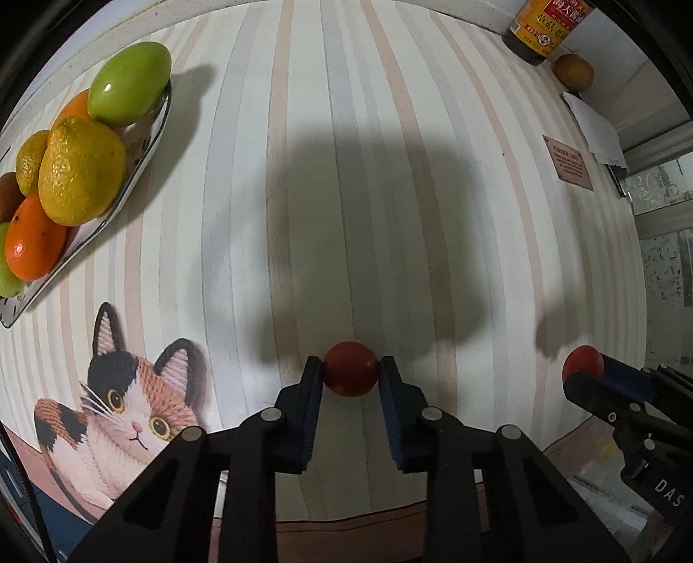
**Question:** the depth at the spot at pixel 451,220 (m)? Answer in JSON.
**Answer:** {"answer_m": 0.136}

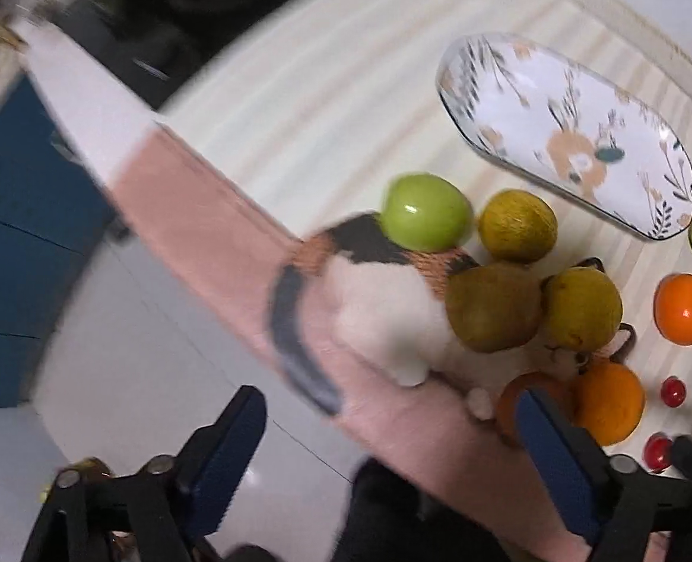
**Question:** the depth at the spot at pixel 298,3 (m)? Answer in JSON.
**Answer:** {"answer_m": 0.355}

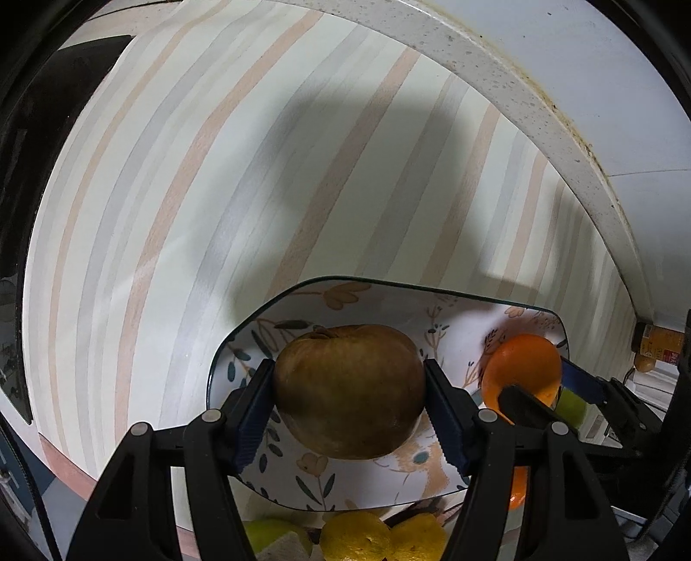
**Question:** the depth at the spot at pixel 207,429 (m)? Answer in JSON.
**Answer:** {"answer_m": 0.063}

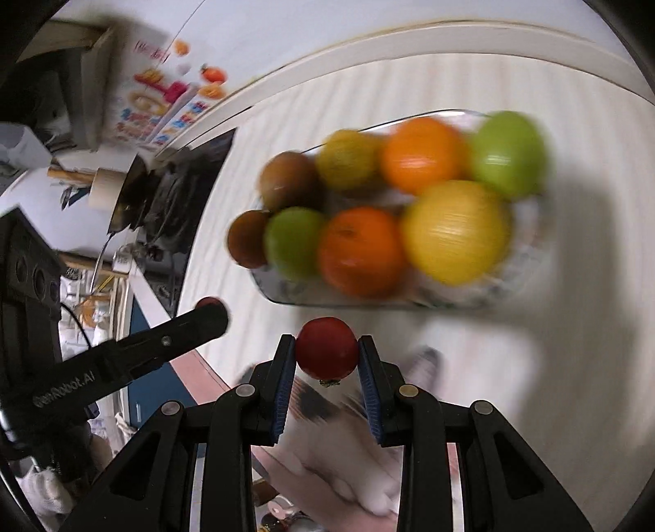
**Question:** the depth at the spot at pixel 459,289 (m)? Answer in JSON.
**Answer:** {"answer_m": 0.144}

